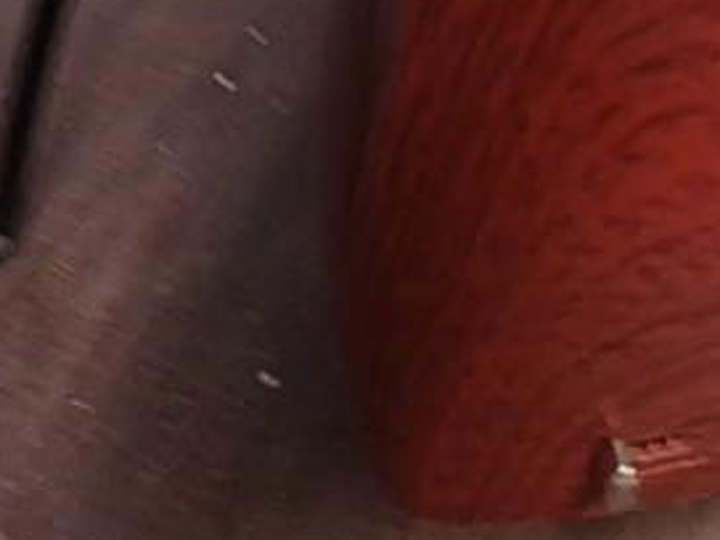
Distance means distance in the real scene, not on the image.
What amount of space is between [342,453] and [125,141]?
5.29 inches

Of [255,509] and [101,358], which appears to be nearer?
[255,509]

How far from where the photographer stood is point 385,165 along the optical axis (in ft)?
0.362

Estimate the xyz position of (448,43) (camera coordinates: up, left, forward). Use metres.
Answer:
(0.025, -0.010, 0.097)

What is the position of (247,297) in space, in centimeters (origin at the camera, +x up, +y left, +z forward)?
(-0.8, 3.3, 25.8)

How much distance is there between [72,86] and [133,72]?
0.082ft

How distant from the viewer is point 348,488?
0.226 metres

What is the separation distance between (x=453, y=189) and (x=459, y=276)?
0.014 metres

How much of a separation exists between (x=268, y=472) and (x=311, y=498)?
0.014 meters

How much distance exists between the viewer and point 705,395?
13.1 cm

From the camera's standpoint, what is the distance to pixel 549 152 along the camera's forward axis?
0.105m

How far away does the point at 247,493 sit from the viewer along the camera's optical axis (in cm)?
23.1

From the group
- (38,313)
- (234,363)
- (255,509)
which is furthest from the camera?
(38,313)

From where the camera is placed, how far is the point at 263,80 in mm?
295

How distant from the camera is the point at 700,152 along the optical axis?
4.03 inches

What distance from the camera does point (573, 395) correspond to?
0.132 meters

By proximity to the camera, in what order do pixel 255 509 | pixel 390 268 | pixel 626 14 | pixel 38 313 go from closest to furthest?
1. pixel 626 14
2. pixel 390 268
3. pixel 255 509
4. pixel 38 313

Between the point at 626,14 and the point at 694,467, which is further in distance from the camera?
the point at 694,467

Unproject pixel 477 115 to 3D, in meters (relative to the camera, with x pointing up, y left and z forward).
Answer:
(0.018, -0.014, 0.103)

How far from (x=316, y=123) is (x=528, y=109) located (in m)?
0.186

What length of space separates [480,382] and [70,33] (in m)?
0.259

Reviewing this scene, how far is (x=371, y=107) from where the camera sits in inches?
4.24

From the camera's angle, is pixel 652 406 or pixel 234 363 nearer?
pixel 652 406
